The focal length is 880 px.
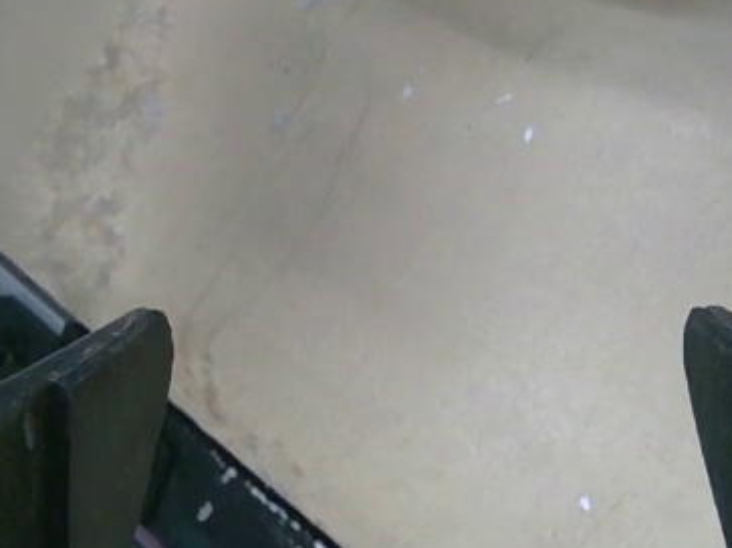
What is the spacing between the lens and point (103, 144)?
22.67 inches

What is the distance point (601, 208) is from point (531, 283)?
4.7cm

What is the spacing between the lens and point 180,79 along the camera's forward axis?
1.751 feet

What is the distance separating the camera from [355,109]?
45.4 cm

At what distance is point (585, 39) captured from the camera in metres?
0.378

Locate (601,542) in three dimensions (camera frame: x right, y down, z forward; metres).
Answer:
(0.102, 0.116, 0.376)

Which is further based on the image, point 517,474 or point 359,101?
point 359,101

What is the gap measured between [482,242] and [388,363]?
0.265 feet

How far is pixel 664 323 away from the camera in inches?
14.10

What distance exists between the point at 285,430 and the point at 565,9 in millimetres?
262

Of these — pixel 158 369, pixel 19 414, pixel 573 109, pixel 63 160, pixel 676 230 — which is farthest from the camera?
pixel 63 160

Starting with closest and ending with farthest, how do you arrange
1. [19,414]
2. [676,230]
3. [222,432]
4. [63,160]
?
[19,414] < [676,230] < [222,432] < [63,160]

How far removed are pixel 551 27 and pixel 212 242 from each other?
0.767 feet

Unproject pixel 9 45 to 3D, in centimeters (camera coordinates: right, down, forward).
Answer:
(-25.5, -16.5, 64.1)

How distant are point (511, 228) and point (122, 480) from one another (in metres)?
0.294

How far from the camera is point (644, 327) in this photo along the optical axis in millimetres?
363

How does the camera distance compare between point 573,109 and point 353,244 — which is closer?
point 573,109

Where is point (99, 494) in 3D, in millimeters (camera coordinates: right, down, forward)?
(-36, 30, 122)

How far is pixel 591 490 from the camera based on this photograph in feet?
1.240

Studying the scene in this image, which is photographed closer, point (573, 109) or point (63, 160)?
point (573, 109)

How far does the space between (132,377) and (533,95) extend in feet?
0.979

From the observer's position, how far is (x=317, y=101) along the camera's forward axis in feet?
1.539

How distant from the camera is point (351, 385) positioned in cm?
45.6
